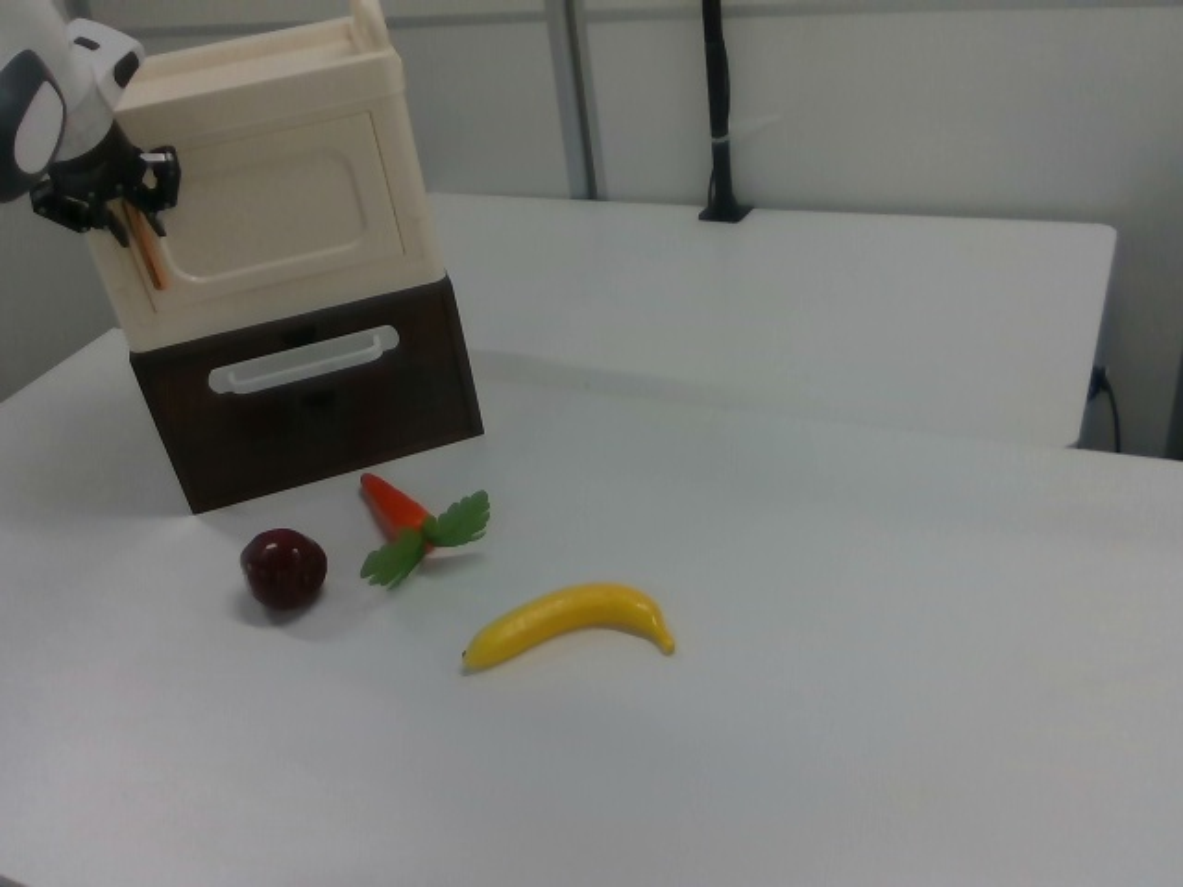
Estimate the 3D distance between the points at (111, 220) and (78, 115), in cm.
19.4
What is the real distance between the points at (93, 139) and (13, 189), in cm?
12.7
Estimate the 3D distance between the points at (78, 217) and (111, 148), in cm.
12.7
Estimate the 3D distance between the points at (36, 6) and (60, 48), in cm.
4.0
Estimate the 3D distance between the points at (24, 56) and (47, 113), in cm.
4.1
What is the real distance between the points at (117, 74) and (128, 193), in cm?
12.7
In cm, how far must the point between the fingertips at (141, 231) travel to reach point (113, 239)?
2.8
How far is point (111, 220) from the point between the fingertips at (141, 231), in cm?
3.9
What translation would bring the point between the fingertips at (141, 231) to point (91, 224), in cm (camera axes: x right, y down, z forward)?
-2.9, 0.2, -4.7
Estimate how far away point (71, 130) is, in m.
0.91
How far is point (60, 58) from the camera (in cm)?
85.8
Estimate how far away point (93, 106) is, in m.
0.92
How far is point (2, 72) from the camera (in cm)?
79.9
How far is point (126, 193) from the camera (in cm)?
103.4
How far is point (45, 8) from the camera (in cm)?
83.2
